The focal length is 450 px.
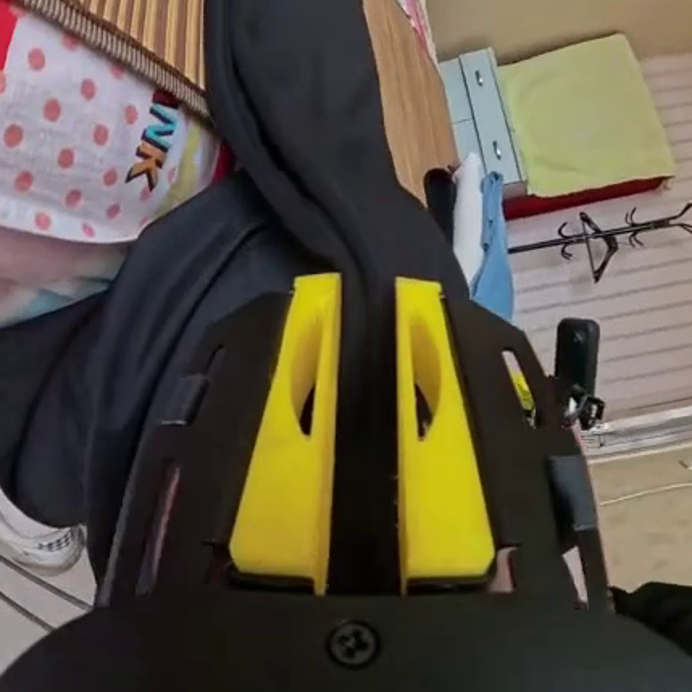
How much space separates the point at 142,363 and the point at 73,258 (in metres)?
0.079

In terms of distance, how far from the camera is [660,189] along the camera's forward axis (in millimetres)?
2345

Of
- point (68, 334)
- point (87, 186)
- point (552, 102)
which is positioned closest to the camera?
point (87, 186)

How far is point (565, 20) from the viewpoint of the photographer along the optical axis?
2.001 meters

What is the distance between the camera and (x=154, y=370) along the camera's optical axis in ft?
0.772

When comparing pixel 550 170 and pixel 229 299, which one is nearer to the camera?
pixel 229 299

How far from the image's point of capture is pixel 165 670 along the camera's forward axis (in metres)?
0.048

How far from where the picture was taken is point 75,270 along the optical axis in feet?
0.853

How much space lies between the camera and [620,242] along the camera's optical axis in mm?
2476

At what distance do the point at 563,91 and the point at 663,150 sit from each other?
2.322ft

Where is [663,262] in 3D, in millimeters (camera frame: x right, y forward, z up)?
(1996, 2387, 480)

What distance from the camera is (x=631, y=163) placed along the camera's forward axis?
2.160 metres

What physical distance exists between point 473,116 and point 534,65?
57.5 centimetres

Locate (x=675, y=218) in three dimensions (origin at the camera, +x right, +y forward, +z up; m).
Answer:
(2.042, 2.278, 0.741)

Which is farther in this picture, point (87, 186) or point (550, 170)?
point (550, 170)

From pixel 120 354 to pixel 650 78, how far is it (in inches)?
137.41

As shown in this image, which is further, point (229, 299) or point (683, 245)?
point (683, 245)

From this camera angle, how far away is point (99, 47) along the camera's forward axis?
172mm

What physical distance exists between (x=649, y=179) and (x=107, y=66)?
9.396ft

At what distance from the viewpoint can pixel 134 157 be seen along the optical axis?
224 mm

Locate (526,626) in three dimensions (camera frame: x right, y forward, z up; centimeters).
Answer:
(2.3, 5.0, -3.7)

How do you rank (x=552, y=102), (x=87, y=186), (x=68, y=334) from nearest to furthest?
(x=87, y=186) → (x=68, y=334) → (x=552, y=102)

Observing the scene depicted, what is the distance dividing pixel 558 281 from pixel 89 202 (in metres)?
2.886
